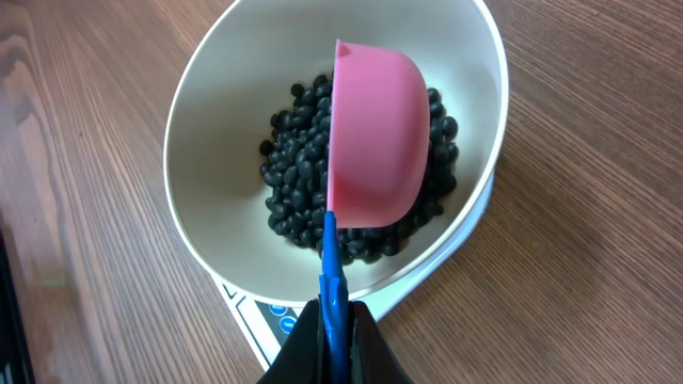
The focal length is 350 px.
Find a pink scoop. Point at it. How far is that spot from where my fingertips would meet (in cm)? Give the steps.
Where the fingertips would meet: pixel (337, 318), depth: about 9.5 cm
Pink scoop: pixel (380, 102), depth: about 12.3 cm
Ahead = object depth - fingertip depth = 12.3 - 9.5 = 2.8 cm
Right of the fingertips: about 1.5 cm
Down from the fingertips: about -6.6 cm
Total distance = sqrt(ahead^2 + right^2 + down^2) = sqrt(2.8^2 + 1.5^2 + (-6.6)^2) = 7.3 cm
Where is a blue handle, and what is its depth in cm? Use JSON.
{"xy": [333, 281], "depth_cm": 8.6}
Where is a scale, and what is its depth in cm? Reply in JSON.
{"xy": [267, 320], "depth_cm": 23.5}
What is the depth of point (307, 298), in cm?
14.7
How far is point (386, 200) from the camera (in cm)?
12.8
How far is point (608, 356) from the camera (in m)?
0.170
